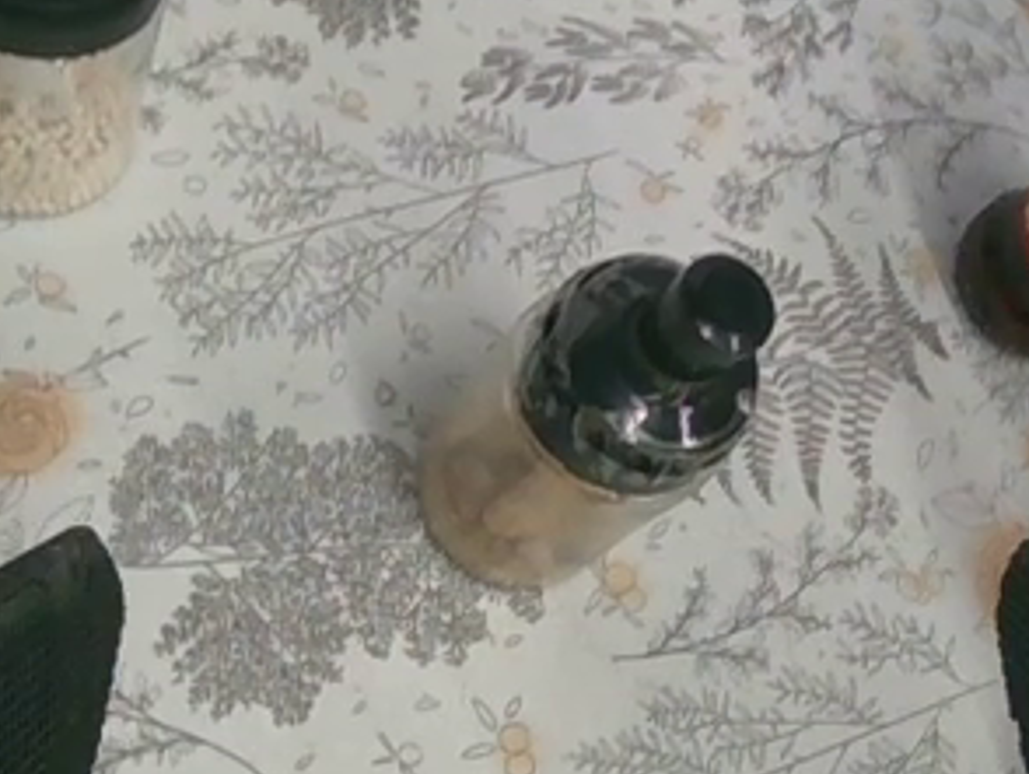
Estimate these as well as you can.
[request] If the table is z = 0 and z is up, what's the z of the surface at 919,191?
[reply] approx. 0.000 metres
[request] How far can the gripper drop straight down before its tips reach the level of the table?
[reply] approx. 0.283 metres
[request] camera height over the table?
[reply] approx. 0.418 metres
